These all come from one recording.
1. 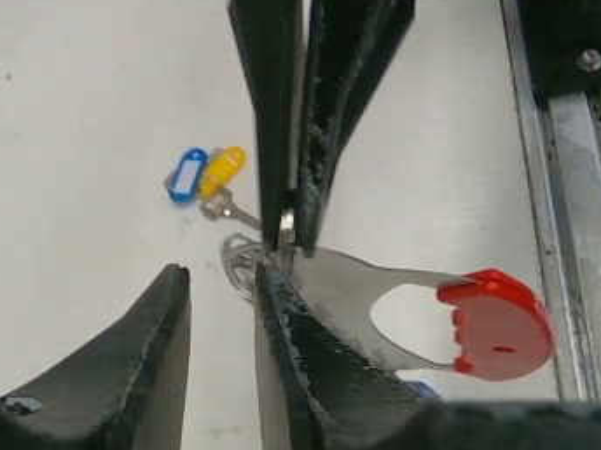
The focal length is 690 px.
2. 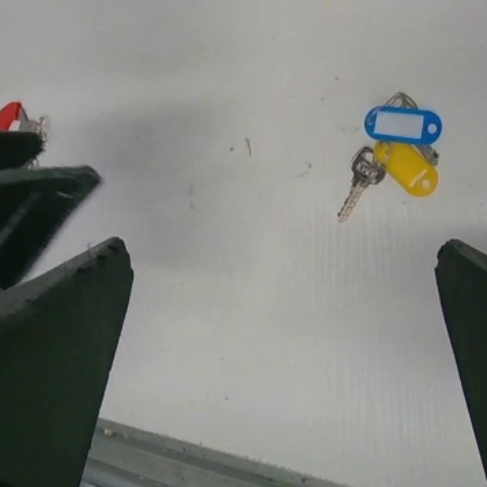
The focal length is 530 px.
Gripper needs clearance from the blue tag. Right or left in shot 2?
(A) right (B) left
B
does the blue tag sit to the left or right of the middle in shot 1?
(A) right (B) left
B
